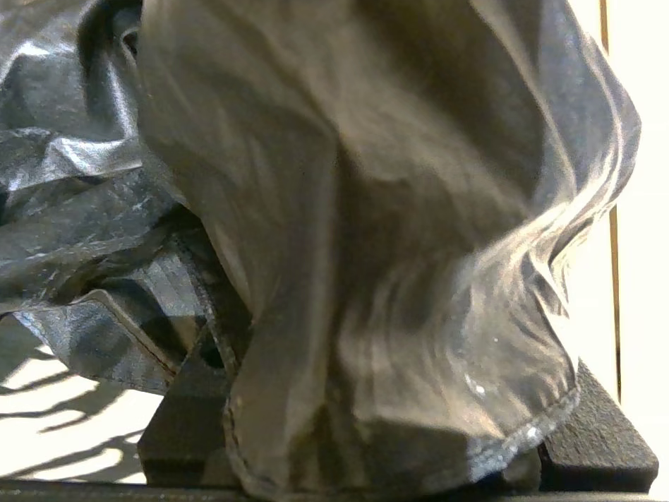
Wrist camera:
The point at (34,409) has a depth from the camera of 77.0 cm.
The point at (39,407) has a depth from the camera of 76.9 cm.
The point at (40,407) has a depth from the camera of 76.9 cm.
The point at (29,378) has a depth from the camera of 73.5 cm.
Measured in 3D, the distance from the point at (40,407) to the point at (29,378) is 6.7 cm.
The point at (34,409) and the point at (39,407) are 1.0 cm apart.
